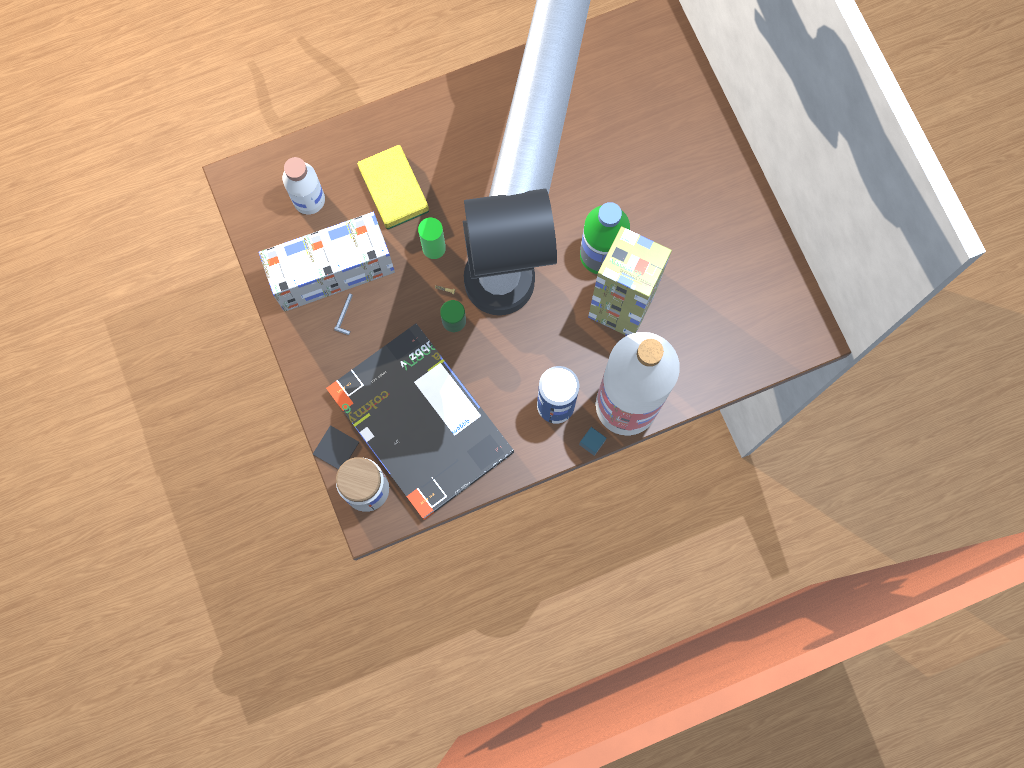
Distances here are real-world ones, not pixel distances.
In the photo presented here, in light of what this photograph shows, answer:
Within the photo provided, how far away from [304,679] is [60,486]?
2.175 feet

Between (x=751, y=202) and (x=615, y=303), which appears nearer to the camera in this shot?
(x=615, y=303)

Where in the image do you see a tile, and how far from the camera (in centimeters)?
(335, 447), 171.9 centimeters

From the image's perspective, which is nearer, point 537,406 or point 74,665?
point 537,406

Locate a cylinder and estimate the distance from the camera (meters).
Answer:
(432,238), 1.705 meters

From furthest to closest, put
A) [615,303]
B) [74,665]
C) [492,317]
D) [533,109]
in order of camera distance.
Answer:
[74,665], [492,317], [615,303], [533,109]

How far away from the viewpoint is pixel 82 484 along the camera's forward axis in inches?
102.49

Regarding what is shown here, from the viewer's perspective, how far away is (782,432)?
103.41 inches

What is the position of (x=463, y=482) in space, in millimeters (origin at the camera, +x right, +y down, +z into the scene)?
(-66, 135, 1685)

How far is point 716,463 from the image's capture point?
261.2 centimetres

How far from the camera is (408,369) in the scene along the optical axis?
1719mm

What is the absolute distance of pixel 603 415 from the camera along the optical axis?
66.37 inches

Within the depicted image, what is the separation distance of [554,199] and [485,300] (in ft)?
0.64

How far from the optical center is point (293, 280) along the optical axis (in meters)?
1.69

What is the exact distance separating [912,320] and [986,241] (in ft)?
0.83

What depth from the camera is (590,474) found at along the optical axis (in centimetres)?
260.7

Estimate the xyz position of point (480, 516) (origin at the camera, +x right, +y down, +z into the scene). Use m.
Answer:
(-0.066, 0.279, 2.588)

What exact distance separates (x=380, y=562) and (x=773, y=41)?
55.65 inches

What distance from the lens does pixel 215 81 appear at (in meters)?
2.81
